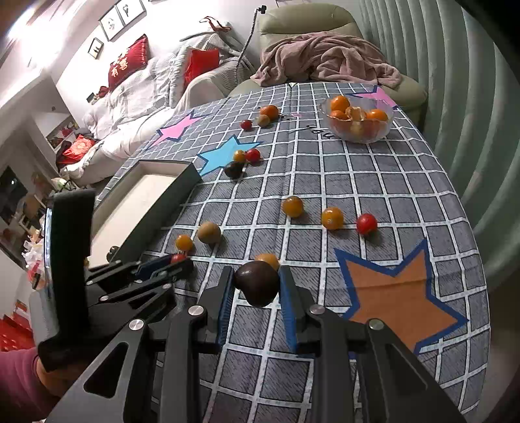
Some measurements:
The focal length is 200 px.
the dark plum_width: 23 mm
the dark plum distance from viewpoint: 109 mm
